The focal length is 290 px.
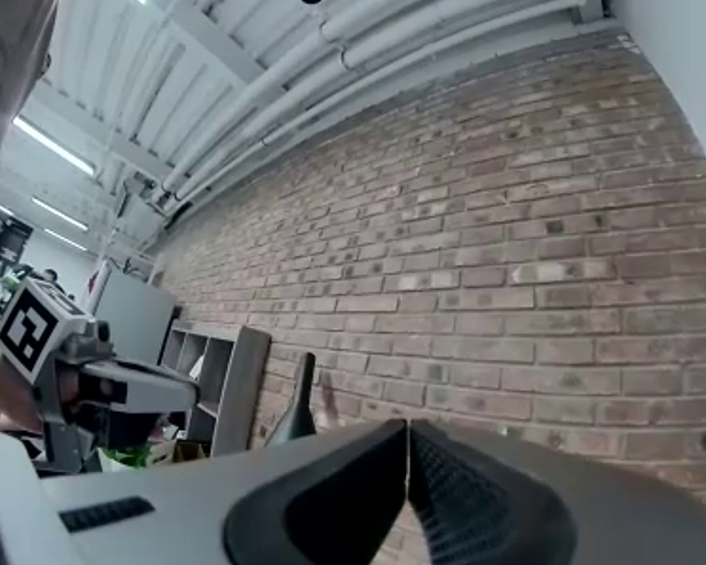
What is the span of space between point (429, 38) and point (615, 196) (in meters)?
1.023

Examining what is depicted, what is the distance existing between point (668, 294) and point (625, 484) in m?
0.628

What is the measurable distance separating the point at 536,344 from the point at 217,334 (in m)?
1.157

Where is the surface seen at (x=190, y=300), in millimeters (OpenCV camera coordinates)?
(-1174, 127, 1997)

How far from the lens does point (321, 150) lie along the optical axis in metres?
1.531

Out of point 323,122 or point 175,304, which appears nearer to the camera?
point 323,122

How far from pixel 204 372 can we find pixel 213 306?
0.588 m

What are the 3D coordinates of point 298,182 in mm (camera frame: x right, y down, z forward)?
(-302, -537, 1528)

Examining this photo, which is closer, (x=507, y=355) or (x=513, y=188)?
(x=507, y=355)

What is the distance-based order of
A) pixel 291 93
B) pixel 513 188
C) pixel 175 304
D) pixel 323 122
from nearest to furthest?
pixel 513 188
pixel 291 93
pixel 323 122
pixel 175 304

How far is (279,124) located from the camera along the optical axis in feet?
5.540

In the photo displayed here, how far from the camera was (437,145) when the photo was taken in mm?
938

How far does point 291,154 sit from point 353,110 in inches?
21.02

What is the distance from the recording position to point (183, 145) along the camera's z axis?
2.674 m

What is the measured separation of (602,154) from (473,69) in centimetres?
77.4

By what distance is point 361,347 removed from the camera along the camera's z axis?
2.670ft

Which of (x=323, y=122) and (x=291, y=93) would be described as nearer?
(x=291, y=93)

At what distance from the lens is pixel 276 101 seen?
4.985ft

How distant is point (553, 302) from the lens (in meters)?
0.512

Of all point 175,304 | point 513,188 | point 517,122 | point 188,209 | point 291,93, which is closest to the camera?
point 513,188

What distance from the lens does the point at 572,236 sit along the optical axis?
527 millimetres

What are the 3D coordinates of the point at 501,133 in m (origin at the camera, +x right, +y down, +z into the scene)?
(0.455, -0.480, 0.766)

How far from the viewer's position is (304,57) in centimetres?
118.6
